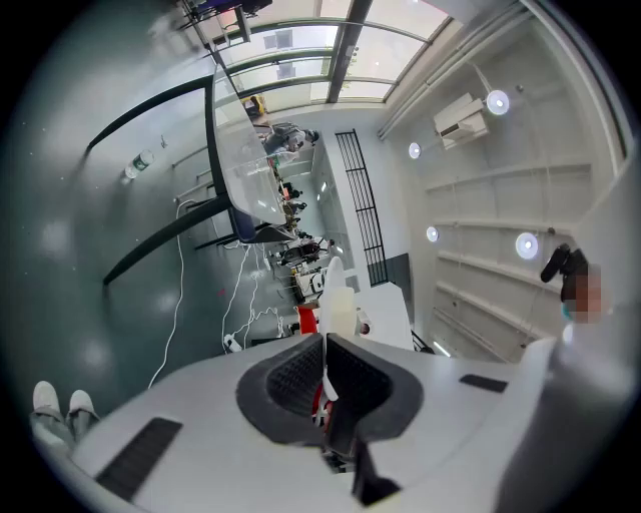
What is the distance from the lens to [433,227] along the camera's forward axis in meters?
4.61

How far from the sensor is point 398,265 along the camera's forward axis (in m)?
6.13

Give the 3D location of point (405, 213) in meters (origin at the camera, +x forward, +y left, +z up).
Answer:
(5.622, -3.381, 1.837)

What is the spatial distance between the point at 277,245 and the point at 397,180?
17.020 feet

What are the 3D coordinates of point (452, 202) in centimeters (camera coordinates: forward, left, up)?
(431.2, -469.5, 202.5)

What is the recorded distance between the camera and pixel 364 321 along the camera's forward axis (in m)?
4.05

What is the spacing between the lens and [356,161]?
16.520ft

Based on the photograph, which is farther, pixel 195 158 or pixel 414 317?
pixel 414 317

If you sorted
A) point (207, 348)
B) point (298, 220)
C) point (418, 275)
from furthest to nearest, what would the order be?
point (298, 220) → point (418, 275) → point (207, 348)

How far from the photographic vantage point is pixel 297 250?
3809mm

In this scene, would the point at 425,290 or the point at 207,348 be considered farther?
the point at 425,290

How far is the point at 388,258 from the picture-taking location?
5965 mm

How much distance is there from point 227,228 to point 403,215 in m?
6.11

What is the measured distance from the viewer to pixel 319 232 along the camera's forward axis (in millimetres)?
7800

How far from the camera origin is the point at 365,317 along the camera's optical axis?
4203mm

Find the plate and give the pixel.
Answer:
(334, 276)

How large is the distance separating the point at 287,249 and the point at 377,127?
5859 mm

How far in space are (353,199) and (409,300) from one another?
5317 millimetres
